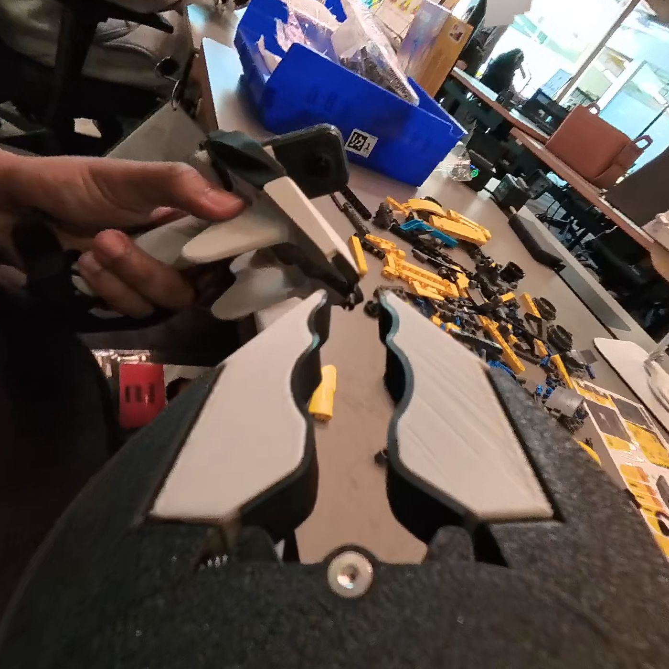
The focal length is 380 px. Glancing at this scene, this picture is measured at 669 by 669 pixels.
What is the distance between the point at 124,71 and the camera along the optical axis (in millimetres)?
894

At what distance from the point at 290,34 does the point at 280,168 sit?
18.99 inches

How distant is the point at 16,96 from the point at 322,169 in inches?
40.39

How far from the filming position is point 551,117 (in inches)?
116.50

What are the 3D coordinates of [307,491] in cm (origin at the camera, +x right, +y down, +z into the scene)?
(-0.5, 2.9, 7.3)

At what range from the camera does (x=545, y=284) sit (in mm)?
596

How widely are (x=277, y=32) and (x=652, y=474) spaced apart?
68.7cm

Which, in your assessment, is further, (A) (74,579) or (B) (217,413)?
(B) (217,413)

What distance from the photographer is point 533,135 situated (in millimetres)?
2318

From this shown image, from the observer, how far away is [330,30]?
569mm

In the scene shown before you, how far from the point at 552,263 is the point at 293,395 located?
0.712m

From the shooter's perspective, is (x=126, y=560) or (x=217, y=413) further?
(x=217, y=413)

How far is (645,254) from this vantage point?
1.655m

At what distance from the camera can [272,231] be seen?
6.72 inches

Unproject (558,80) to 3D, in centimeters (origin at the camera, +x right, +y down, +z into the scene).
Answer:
(289.1, -327.8, 474.9)

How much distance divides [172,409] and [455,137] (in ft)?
1.934

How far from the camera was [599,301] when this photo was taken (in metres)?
0.678

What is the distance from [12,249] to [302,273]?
0.488 ft

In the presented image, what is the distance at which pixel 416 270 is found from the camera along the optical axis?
1.318ft

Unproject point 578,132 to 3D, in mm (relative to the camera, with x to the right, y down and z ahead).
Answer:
(1409, -1167, 2119)
